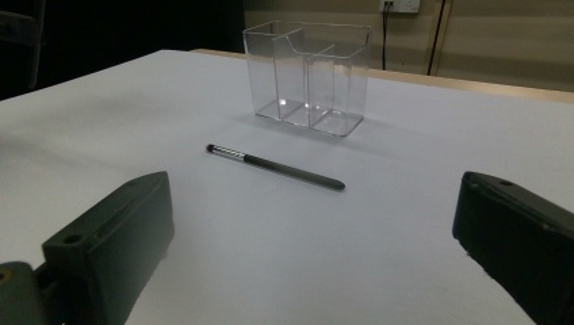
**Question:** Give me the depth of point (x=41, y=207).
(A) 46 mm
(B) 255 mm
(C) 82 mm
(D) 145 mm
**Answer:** B

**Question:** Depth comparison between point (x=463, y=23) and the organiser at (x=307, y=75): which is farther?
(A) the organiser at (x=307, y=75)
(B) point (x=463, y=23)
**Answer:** B

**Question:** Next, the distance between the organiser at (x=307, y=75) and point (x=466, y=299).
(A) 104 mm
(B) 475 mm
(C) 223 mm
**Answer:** C

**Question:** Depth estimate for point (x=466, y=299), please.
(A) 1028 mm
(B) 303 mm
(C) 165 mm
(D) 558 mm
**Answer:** C

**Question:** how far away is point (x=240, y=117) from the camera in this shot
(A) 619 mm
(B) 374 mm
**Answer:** B

